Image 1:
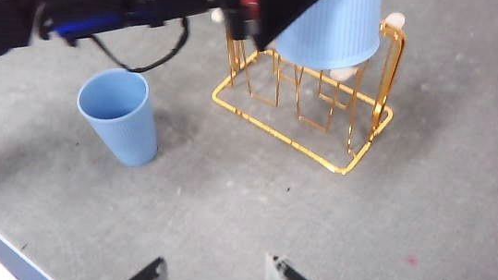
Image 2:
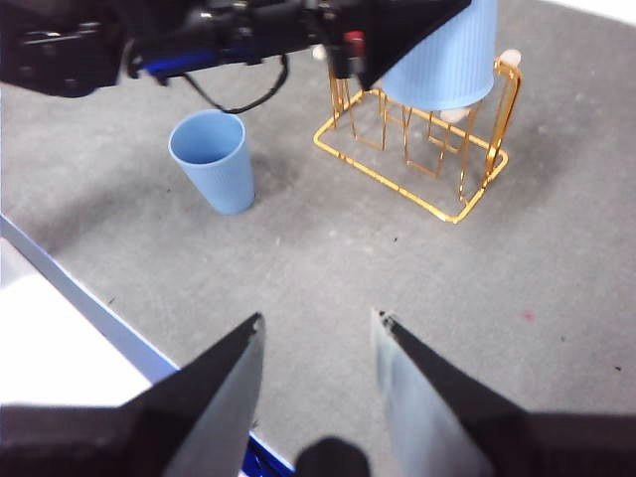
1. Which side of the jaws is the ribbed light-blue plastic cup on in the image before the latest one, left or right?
left
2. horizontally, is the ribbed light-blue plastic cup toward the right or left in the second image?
left
